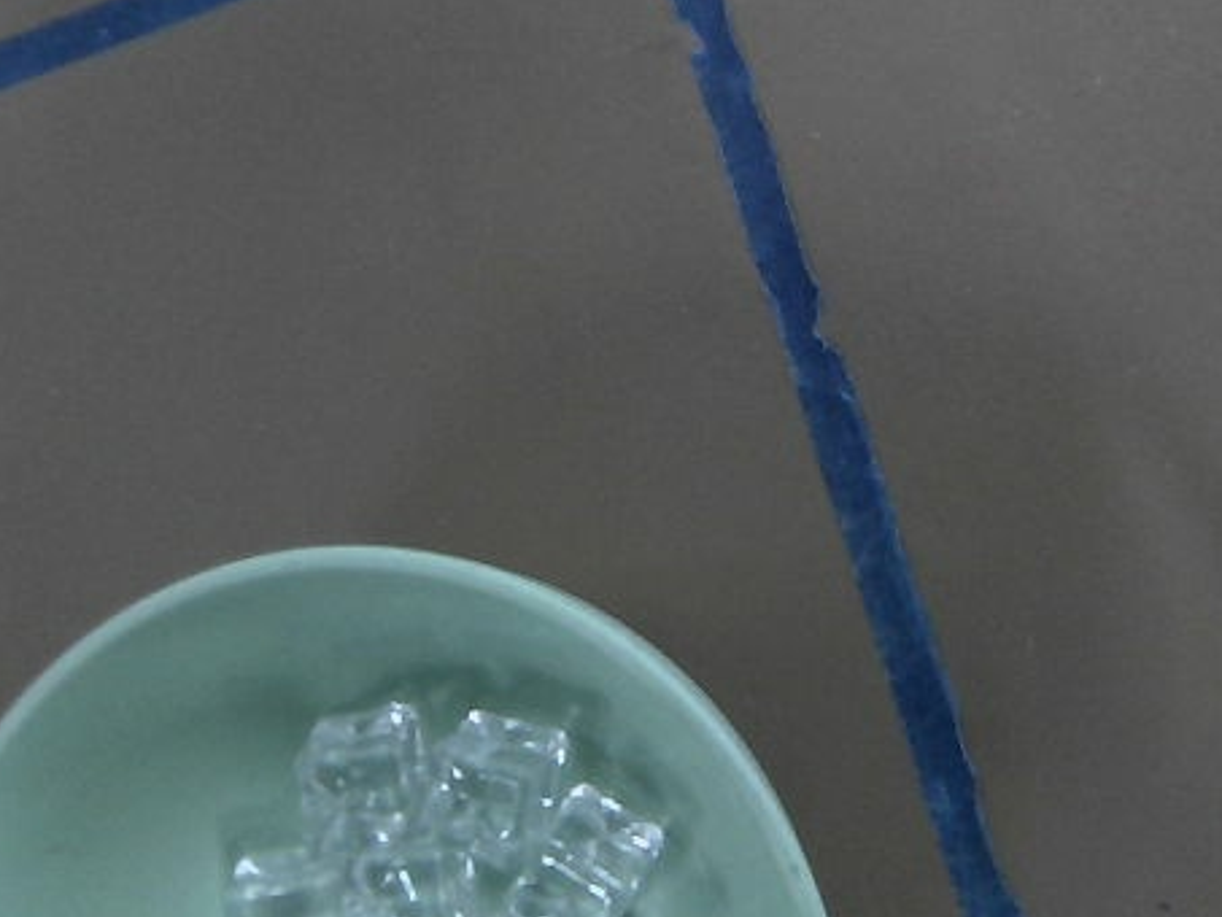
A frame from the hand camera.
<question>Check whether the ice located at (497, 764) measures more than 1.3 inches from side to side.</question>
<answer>no</answer>
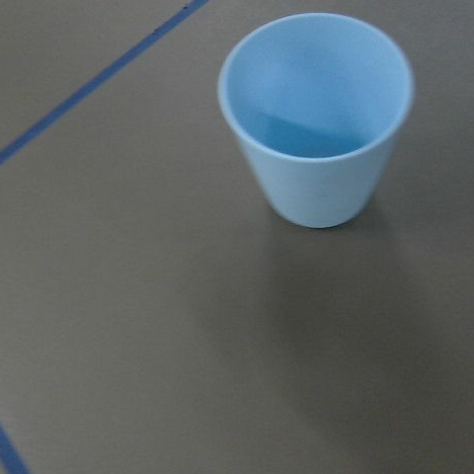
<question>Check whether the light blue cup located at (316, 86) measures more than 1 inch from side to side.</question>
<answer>yes</answer>
